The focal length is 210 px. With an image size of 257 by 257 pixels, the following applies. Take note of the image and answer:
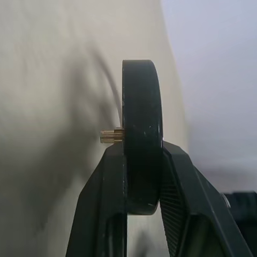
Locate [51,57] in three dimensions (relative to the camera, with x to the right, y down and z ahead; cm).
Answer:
(-4.0, -3.7, 10.9)

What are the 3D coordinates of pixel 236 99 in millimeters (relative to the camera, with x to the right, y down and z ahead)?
(408, -109, 832)

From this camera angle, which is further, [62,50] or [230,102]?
[230,102]

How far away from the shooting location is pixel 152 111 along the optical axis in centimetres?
8.3

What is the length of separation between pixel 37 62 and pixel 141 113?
2.23 inches

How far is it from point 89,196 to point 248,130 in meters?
0.952

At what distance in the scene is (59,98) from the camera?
0.110 metres

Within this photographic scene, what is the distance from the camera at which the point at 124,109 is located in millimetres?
82

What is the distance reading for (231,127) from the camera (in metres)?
0.881

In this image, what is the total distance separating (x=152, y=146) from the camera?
0.255 ft

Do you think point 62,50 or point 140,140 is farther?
point 62,50

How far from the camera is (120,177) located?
0.068 m

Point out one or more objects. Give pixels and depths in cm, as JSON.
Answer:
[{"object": "rotor", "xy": [142, 107], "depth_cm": 8.3}]

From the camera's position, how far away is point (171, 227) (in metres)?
0.072

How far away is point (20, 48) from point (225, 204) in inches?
3.89

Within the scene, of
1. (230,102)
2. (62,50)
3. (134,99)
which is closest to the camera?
(134,99)

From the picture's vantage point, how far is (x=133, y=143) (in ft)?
0.258

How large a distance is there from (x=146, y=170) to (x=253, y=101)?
892mm
